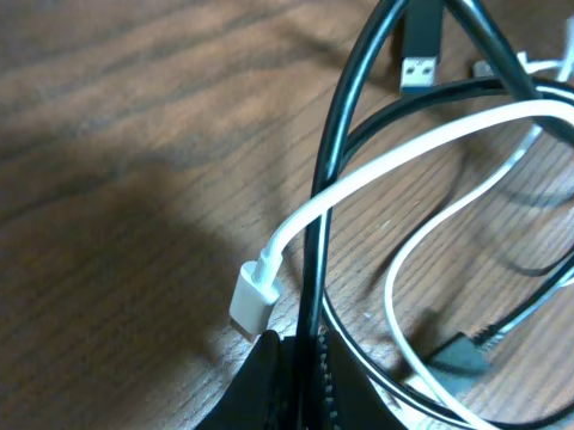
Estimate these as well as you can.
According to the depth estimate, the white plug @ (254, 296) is 10.1 cm from the camera.
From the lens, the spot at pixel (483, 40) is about 8.7 cm away.
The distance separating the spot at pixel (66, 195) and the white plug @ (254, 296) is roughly 5.9 cm.
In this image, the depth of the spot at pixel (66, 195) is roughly 10.8 cm.
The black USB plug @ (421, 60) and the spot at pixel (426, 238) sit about 6.7 cm from each other.
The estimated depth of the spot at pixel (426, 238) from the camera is 14.7 cm.
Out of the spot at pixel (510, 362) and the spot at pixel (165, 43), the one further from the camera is the spot at pixel (510, 362).
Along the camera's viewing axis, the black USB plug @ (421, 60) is 14.2 cm out.
